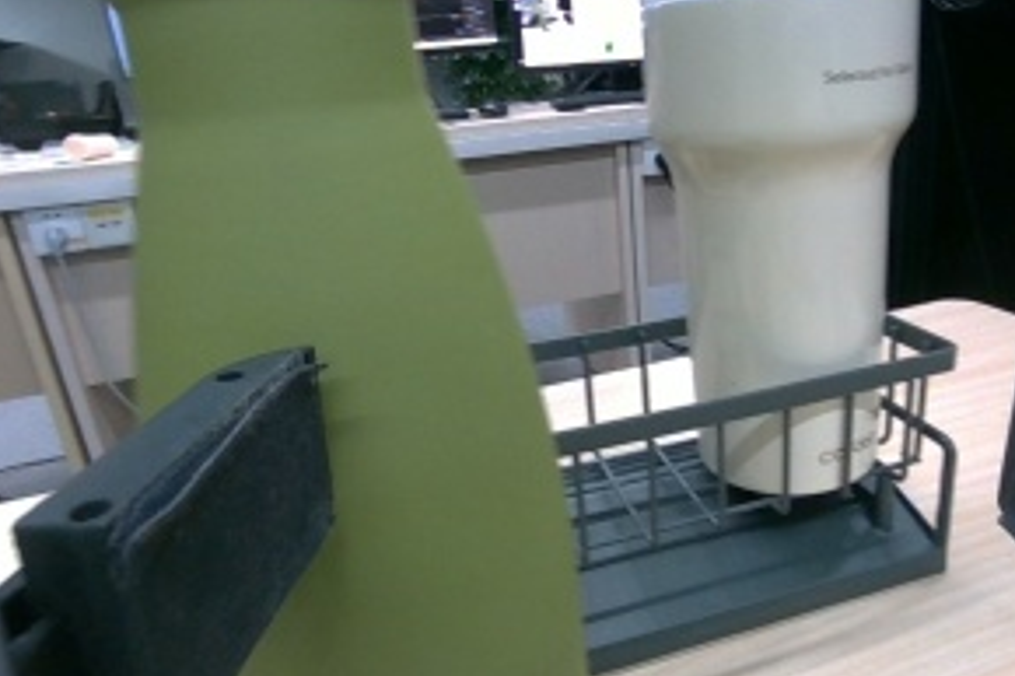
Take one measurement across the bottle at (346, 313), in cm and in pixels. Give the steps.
True size: about 5.2 cm
Opposite edges: (137, 359), (503, 280)
Size in the image = sqrt((503 - 137)^2 + (359 - 280)^2) = 374 px
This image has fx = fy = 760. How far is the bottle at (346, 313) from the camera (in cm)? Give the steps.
Distance = focal length * true size / size in the image = 760 * 5.2 / 374 = 10.6 cm
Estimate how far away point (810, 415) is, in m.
0.291
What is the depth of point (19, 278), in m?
1.367
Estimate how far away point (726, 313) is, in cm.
29.0
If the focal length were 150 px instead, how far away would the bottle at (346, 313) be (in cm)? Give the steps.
Distance = focal length * true size / size in the image = 150 * 5.2 / 374 = 2.1 cm
